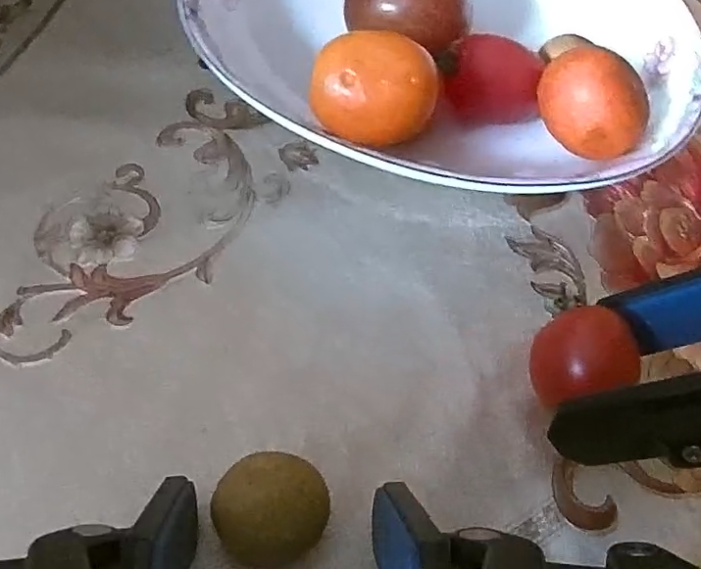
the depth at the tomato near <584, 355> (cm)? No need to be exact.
16
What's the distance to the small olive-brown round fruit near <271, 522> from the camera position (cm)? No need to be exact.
15
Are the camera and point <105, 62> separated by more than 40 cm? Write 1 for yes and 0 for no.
0
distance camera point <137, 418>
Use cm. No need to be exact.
17
